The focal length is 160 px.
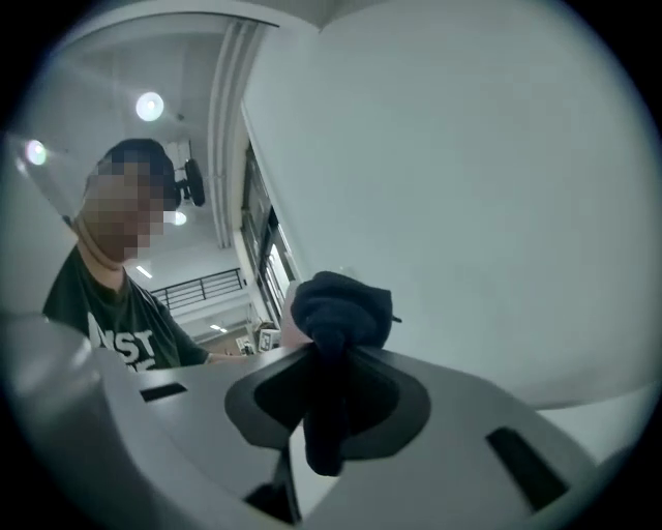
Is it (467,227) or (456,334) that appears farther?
(456,334)

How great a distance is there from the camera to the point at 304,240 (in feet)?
2.939

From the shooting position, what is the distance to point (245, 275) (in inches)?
148.26

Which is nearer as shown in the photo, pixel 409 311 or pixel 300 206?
pixel 409 311

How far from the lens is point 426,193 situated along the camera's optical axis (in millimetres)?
343

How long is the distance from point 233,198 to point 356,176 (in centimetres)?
399.2

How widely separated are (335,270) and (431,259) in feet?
1.442

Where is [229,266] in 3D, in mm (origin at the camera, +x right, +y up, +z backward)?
(-3314, -40, -4356)

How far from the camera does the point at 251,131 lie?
127.4 cm

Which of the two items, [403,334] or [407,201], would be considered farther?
[403,334]

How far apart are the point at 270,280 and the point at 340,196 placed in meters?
2.509

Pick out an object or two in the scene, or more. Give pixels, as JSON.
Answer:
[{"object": "cloth", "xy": [336, 321]}]

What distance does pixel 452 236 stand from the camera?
32.2cm

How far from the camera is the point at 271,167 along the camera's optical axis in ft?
3.461

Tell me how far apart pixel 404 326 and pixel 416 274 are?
0.656ft

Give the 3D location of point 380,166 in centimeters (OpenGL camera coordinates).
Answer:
(14.2, 30.6, -42.1)

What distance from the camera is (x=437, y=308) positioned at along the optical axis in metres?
0.394

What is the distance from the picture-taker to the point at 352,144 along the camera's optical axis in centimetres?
47.2
